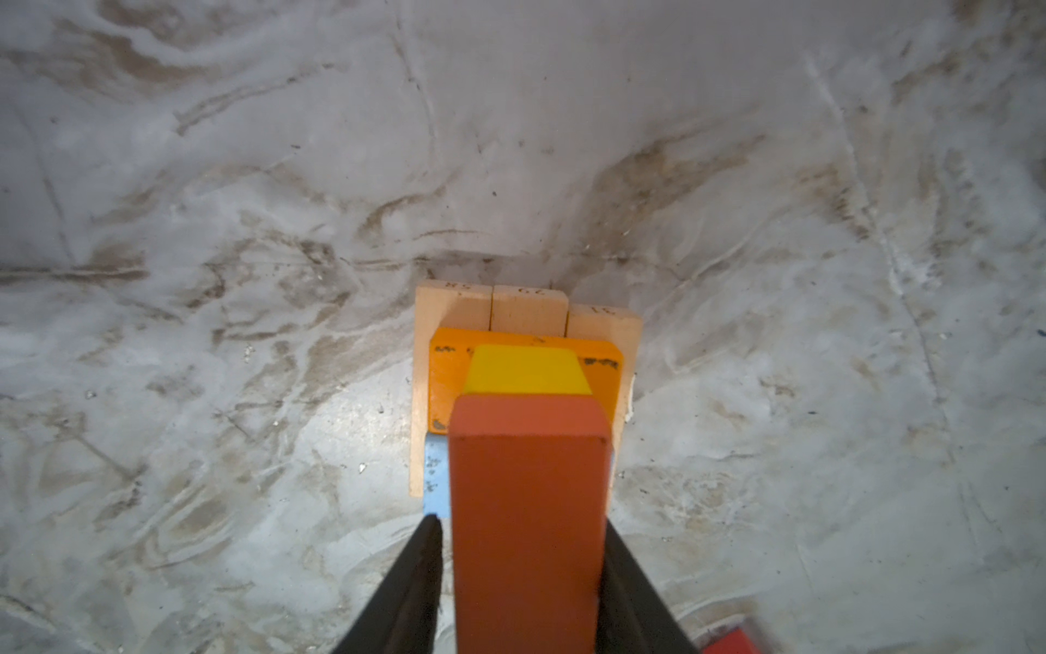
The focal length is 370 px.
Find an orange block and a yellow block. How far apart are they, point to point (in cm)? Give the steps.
Orange block: pixel (446, 375), depth ≈ 10.8 cm
Yellow block: pixel (527, 370), depth ≈ 8.9 cm
Offset across the image ≈ 2.3 cm
Depth offset = 10.8 − 8.9 = 1.9 cm
Distance = √(offset across the image² + depth offset²) = √(2.3² + 1.9²) = 3.0 cm
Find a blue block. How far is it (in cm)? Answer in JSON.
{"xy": [436, 475], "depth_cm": 11.6}
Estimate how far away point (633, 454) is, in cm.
15.0
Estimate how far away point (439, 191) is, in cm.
12.2
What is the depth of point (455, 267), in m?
0.13
